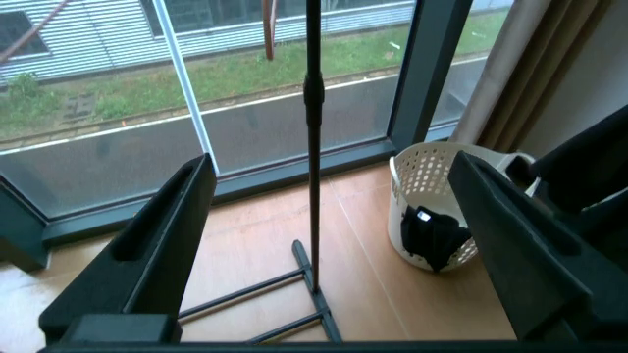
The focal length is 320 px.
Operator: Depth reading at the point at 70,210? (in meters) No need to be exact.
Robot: 0.98 meters
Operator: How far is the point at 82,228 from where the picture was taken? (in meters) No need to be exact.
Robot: 0.96 meters
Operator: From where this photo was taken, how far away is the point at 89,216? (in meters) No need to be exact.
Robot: 0.97 meters
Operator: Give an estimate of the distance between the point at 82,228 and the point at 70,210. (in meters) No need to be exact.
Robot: 0.08 meters
